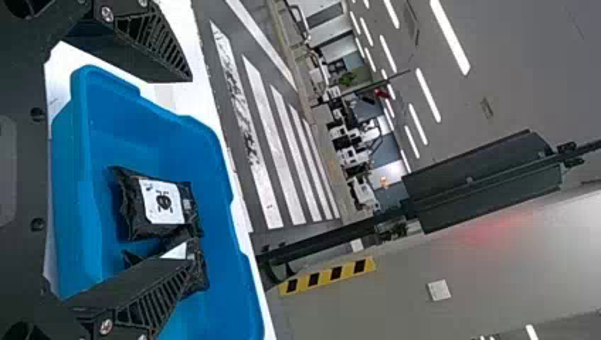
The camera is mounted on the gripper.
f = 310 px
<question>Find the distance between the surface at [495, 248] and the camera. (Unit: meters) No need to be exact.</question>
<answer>~2.12 m</answer>
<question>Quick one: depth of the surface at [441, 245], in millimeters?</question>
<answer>~2211 mm</answer>
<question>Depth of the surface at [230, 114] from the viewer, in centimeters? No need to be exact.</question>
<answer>~281 cm</answer>
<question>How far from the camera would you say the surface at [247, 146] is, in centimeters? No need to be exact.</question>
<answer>~295 cm</answer>
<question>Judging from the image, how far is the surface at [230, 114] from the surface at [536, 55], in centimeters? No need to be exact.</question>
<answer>~285 cm</answer>
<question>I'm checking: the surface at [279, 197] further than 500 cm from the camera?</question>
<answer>no</answer>
